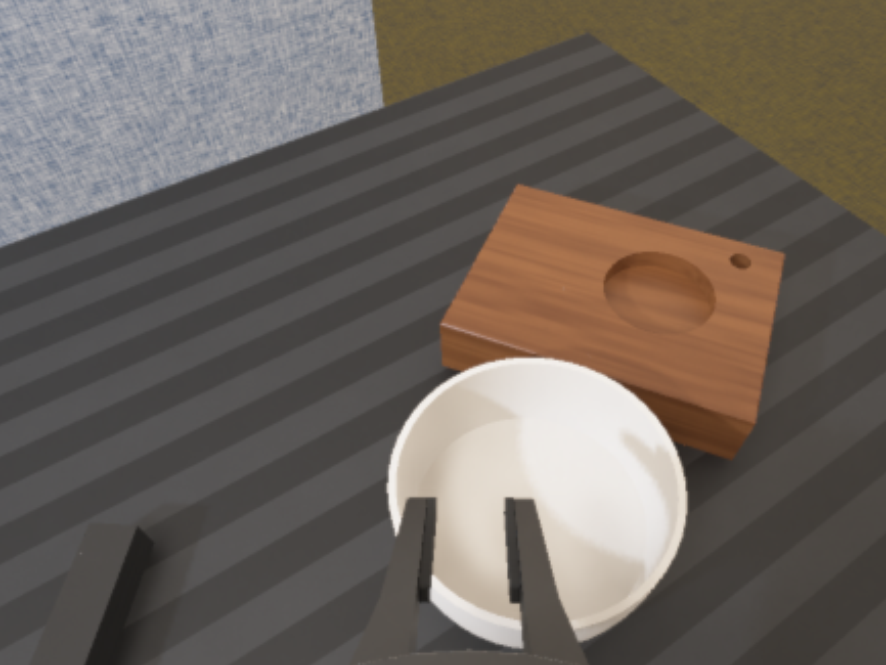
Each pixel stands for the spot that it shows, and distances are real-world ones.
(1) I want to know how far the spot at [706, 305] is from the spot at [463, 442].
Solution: roughly 10.1 centimeters
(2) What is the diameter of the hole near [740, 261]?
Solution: roughly 0.8 centimeters
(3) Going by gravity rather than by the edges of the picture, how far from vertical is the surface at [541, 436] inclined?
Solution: roughly 90°
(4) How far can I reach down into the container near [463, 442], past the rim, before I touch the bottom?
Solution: roughly 2.7 centimeters
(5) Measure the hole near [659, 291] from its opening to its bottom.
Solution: roughly 0.7 centimeters
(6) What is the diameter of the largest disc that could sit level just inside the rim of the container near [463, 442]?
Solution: roughly 7.5 centimeters
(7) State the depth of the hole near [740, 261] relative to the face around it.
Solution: roughly 0.6 centimeters
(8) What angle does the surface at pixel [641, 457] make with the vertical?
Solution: roughly 6°
